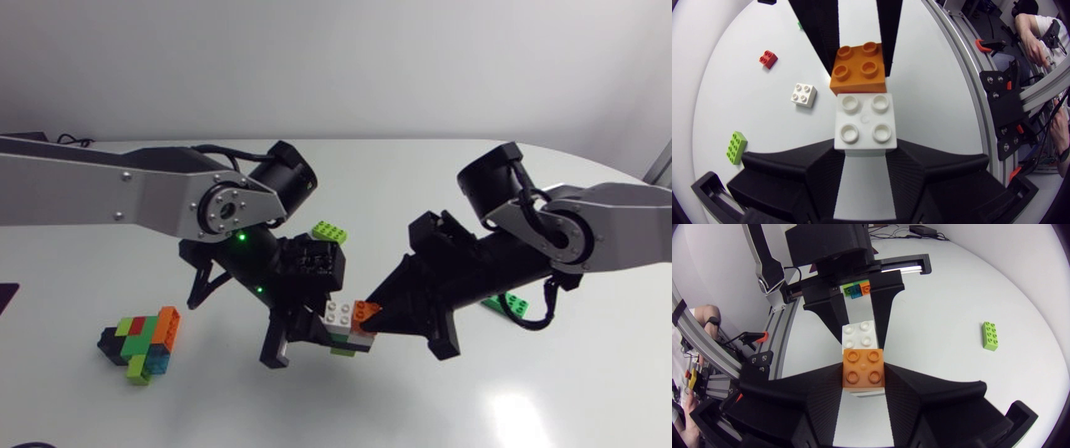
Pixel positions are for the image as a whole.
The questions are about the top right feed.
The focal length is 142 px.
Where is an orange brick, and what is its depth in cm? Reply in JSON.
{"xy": [860, 67], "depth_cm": 7.5}
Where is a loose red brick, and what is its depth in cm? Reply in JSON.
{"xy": [767, 58], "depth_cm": 23.4}
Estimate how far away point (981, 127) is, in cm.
18.2
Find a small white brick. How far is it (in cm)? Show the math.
Pixel: (805, 95)
Edge pixels: (800, 105), (807, 84)
Span in the image = √((807 - 800)² + (105 - 84)²) = 22 px
Physical span ≈ 3.3 cm
Distance = focal length × physical span / span in the image = 142 × 3.3 / 22 = 21.3 cm
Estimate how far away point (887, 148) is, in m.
0.07
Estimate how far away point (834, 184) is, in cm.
7.7
